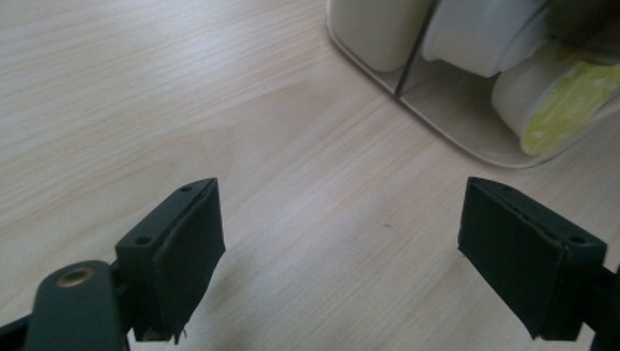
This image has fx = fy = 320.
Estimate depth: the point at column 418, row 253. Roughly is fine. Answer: Roughly 0.13m.
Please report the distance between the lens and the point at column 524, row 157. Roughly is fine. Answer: That's 0.15m.
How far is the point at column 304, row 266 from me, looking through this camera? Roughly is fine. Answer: 0.12m, roughly.
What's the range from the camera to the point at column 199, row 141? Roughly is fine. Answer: Close to 0.15m.
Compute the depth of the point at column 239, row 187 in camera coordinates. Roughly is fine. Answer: About 0.14m from the camera.
